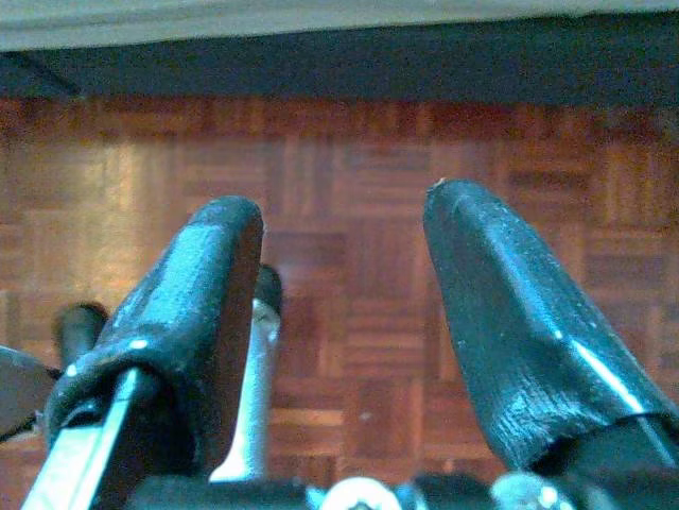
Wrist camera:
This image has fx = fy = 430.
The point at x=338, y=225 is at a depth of 26.0 inches.
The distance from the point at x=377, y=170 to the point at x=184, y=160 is 11.7 inches.
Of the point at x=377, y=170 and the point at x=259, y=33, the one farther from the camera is the point at x=377, y=170.
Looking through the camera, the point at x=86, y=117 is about 25.6 inches away.
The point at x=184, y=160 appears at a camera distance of 25.7 inches.
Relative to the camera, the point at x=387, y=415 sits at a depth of 26.2 inches.
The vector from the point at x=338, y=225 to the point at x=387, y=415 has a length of 12.2 inches.
